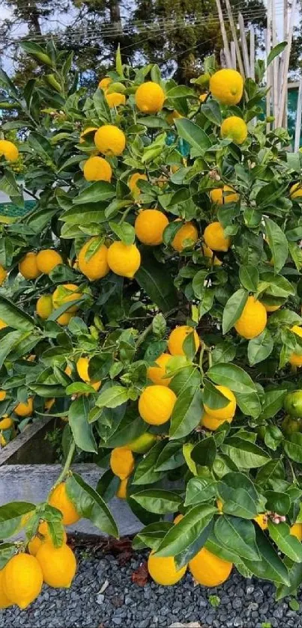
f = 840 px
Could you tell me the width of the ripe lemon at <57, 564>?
About 0.2 feet across.
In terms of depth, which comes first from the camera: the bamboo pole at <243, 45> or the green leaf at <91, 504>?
It looks like the green leaf is nearer.
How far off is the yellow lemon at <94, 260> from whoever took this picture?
Approximately 4.8 feet.
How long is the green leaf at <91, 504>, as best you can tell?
About 0.4 feet.
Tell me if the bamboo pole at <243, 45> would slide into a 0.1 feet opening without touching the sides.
Yes.
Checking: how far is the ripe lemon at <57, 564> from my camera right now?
Approximately 4.2 feet.
